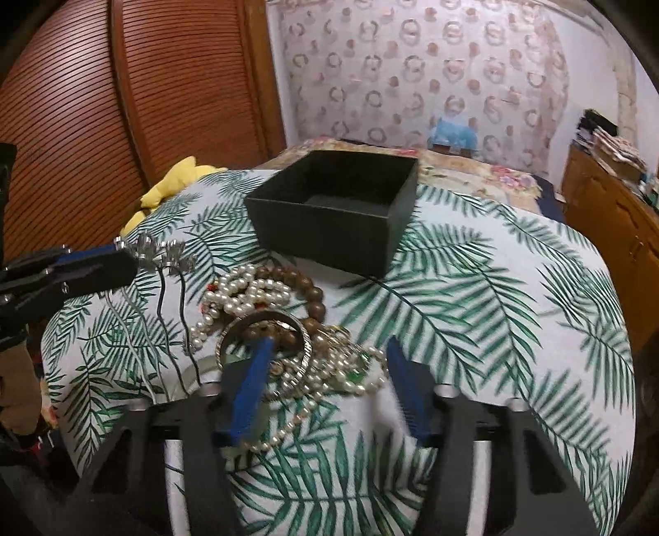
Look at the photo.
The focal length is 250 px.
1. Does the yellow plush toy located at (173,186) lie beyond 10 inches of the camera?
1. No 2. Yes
2. Yes
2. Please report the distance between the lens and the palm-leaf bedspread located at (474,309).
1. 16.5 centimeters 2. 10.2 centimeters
1. 16.5 centimeters
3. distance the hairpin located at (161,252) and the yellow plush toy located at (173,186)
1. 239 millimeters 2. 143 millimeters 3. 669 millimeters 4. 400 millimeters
3. 669 millimeters
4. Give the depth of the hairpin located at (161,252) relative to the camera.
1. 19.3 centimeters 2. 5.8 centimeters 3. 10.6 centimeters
3. 10.6 centimeters
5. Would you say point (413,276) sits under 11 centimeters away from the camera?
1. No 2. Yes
1. No
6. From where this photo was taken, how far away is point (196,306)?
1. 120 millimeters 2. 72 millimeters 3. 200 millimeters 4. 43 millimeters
3. 200 millimeters
